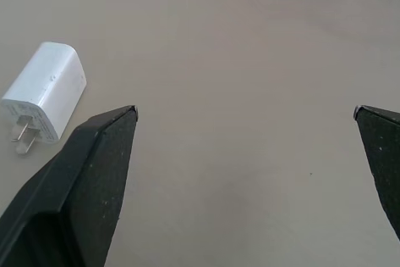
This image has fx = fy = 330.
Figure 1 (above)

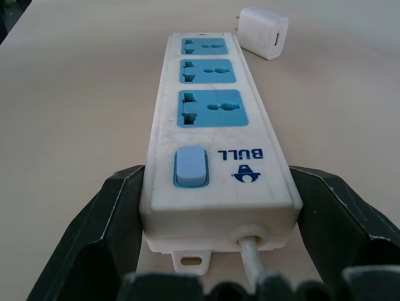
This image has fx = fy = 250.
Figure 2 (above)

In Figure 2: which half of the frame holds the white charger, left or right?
right
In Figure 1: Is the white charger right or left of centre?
left
